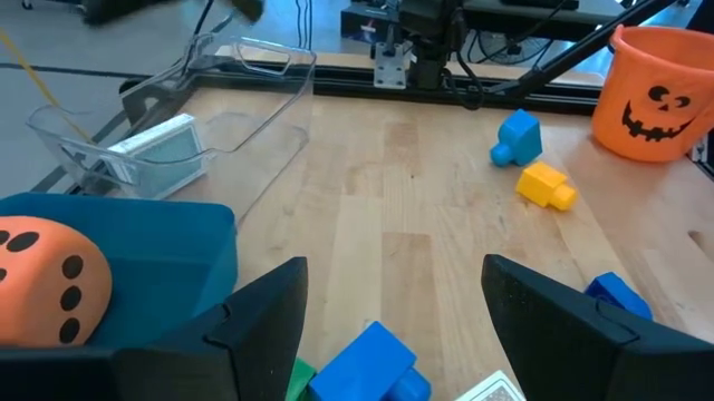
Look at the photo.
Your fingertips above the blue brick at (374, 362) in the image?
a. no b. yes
b
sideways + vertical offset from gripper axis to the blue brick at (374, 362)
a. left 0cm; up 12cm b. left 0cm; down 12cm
b
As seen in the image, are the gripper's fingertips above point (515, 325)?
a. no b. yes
b
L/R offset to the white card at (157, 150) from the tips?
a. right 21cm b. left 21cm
b
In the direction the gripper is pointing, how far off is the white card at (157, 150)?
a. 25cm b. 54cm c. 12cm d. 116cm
a
